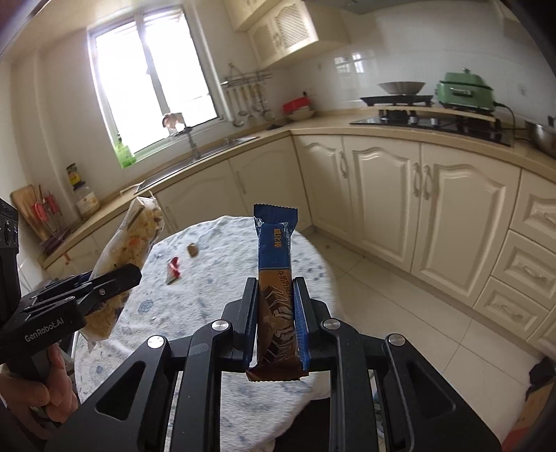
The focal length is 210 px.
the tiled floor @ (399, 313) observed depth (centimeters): 85
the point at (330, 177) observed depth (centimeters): 115
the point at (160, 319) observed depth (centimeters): 31
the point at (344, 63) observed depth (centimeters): 114
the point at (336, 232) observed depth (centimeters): 136
